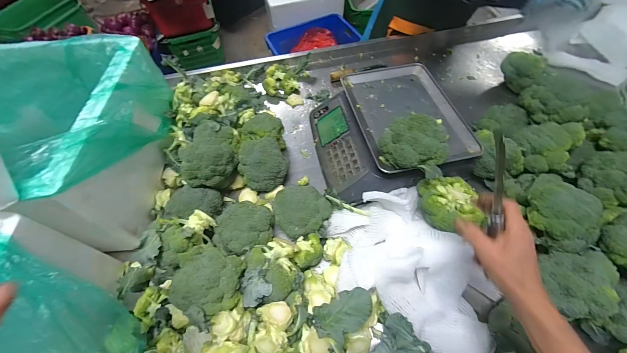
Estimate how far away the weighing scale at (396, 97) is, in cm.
69.4
